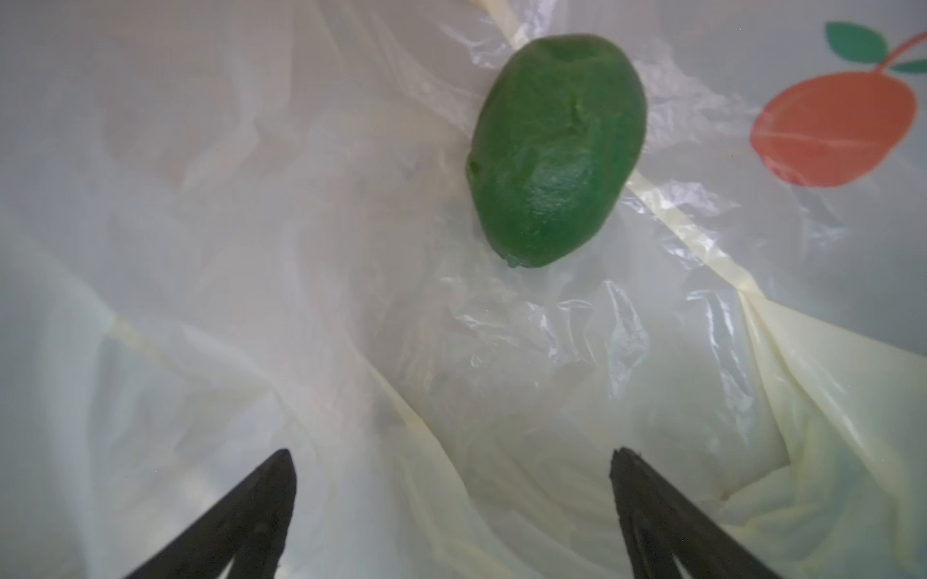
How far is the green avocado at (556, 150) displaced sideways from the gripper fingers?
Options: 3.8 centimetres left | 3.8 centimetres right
3.8 centimetres right
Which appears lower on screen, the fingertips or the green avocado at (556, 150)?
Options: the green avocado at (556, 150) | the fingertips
the fingertips
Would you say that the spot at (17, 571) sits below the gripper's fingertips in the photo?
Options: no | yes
yes
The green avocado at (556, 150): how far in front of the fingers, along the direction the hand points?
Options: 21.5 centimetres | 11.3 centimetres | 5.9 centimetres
5.9 centimetres
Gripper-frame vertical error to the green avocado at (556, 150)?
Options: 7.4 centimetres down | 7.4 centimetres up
7.4 centimetres up
